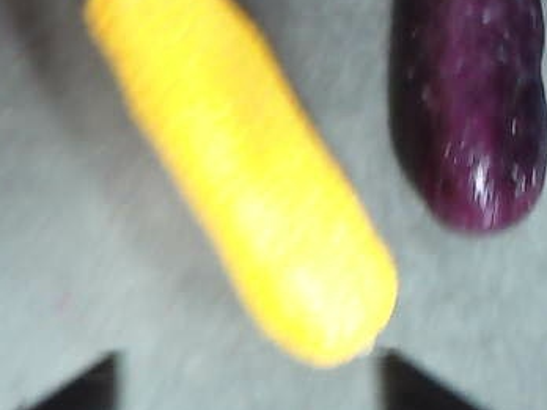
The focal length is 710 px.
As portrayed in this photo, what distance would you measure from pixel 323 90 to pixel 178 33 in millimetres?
64

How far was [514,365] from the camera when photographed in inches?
10.61

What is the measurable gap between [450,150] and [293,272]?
0.206ft

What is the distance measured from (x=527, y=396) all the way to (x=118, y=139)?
0.18 m

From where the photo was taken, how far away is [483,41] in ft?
0.69

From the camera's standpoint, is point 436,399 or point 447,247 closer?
point 436,399

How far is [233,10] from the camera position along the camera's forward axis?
189 mm

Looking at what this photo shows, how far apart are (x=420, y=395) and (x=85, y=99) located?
0.443 ft

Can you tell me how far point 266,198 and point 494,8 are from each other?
0.293ft

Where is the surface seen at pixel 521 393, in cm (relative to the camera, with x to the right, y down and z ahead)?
(9.4, 7.2, 27.2)

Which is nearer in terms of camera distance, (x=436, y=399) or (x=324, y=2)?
(x=436, y=399)

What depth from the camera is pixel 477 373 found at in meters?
0.26

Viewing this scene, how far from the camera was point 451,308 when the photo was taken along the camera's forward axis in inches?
10.11

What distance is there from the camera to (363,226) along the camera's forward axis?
0.660 feet

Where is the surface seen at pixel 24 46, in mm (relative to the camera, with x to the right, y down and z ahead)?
(-69, -44, 197)

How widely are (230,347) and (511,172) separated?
0.10 meters

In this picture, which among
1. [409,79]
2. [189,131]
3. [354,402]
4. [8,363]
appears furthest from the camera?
[354,402]

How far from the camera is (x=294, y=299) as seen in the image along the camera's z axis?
193 millimetres

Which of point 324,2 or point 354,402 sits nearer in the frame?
point 324,2

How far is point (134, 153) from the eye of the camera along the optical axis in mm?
211

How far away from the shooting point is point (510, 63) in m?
0.21

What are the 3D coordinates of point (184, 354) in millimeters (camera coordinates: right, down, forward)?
(-28, 47, 223)

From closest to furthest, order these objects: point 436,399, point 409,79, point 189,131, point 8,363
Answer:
1. point 436,399
2. point 189,131
3. point 8,363
4. point 409,79
